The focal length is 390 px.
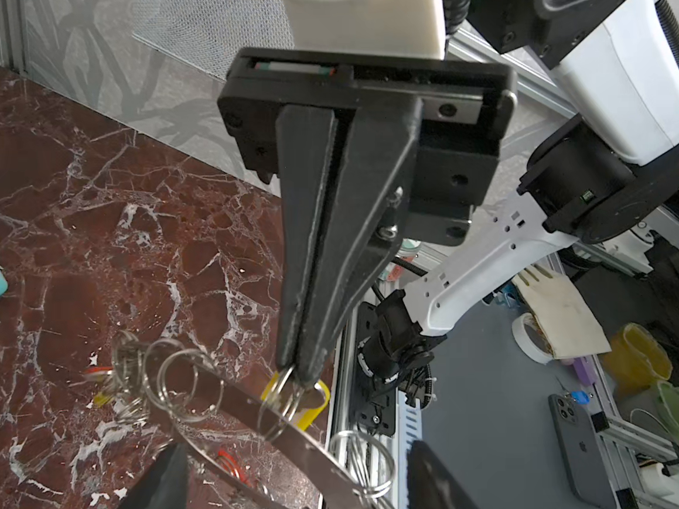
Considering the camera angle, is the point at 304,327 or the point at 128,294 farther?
the point at 128,294

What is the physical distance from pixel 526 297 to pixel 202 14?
31.28 inches

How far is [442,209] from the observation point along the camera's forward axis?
0.165 m

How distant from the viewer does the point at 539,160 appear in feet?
1.351

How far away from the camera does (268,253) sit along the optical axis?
2.206 ft

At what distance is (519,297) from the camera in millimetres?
932

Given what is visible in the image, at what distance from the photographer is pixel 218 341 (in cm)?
53.8

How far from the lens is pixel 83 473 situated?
15.22 inches

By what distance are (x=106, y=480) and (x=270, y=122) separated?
424 mm

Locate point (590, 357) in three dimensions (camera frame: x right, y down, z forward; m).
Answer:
(0.528, 0.203, 0.914)

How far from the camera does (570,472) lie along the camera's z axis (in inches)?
27.26

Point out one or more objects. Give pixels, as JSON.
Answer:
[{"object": "yellow tag", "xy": [316, 406]}, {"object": "keyring", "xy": [288, 440]}]

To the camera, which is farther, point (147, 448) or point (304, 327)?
point (147, 448)

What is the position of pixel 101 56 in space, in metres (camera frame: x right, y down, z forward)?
(-0.439, -0.341, 0.669)

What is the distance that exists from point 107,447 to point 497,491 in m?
0.536

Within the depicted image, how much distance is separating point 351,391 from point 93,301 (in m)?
0.374

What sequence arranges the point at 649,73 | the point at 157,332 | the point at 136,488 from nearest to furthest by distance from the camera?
1. the point at 136,488
2. the point at 649,73
3. the point at 157,332

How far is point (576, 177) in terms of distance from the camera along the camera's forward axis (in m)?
0.379
